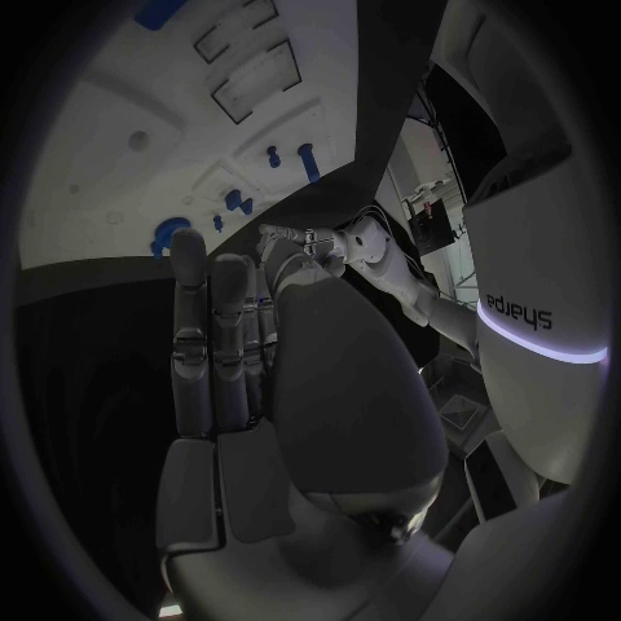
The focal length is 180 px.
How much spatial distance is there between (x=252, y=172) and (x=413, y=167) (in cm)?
159.6

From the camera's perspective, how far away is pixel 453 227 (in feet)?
7.24

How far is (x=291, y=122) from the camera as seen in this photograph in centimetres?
15.4

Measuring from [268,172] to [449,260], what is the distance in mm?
3745

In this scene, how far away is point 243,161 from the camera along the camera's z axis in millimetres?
183

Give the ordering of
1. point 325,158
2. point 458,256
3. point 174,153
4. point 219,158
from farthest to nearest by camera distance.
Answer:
point 458,256, point 325,158, point 219,158, point 174,153

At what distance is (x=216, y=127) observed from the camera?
4.84 inches

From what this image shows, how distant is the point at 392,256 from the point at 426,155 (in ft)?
4.80

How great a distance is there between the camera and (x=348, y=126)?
0.19 metres

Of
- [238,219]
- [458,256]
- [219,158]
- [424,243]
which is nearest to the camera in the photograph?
[219,158]

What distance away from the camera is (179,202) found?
0.18 meters

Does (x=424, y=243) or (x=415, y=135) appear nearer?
(x=415, y=135)

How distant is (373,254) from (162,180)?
40.5 centimetres

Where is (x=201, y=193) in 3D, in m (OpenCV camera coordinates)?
(-0.142, -0.128, 0.194)

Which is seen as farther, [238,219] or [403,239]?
[403,239]

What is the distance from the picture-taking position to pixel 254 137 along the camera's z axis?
15.6cm

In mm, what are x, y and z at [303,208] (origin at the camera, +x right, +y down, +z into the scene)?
(-5, -206, 418)

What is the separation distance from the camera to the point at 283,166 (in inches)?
8.89

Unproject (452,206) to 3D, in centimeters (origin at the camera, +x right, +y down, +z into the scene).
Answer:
(178.7, -100.9, 153.2)

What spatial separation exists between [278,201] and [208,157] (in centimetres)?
18.6

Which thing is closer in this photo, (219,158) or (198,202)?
(219,158)

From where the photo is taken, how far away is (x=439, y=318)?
441 millimetres

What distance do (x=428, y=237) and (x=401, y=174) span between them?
1.785 ft
